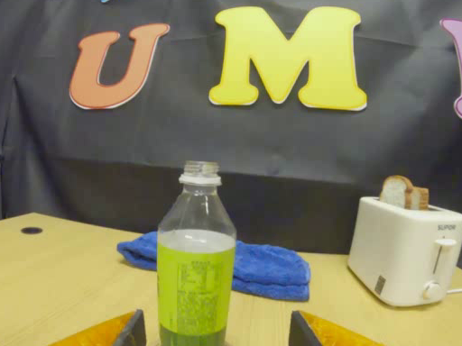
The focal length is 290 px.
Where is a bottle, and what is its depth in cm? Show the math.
Location: (195, 230)
Opposite edges: (157, 267), (233, 267)
Size in the image = 233 − 157 = 76 px
Physical size ≈ 5.5 cm
Distance = focal length × physical size / size in the image = 290 × 5.5 / 76 = 21.0 cm
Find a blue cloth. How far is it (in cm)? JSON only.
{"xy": [271, 270], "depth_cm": 41.9}
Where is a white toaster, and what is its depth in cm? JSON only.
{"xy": [407, 239], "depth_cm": 32.1}
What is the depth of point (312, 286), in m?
0.421
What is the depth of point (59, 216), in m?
0.815
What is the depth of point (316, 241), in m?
0.587
